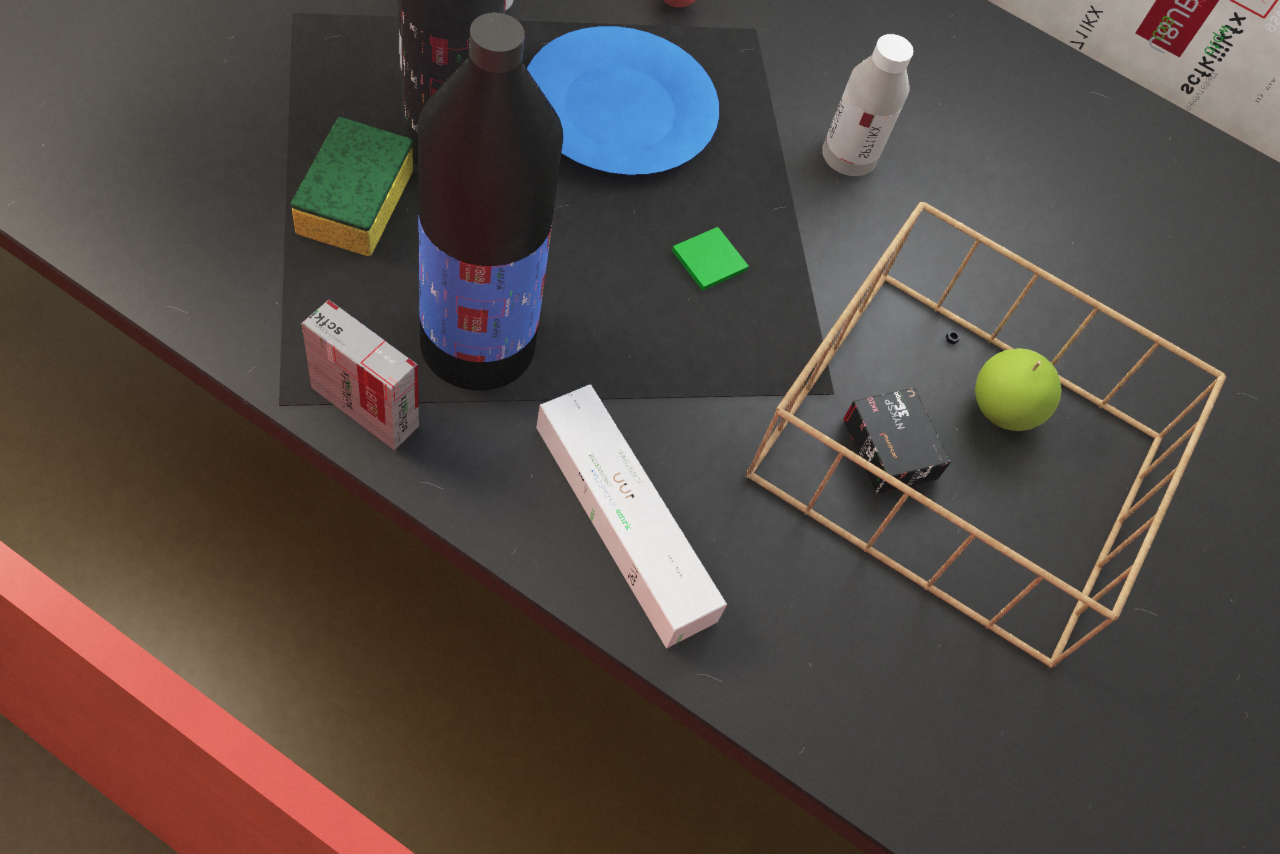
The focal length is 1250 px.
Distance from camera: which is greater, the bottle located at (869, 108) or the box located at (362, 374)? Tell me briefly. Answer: The farther one is the bottle.
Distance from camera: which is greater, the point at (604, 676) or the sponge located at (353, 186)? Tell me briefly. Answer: The farther one is the point at (604, 676).
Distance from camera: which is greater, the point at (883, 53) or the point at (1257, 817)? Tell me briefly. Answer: The farther one is the point at (883, 53).
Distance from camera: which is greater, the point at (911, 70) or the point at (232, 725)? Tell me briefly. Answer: The farther one is the point at (911, 70).
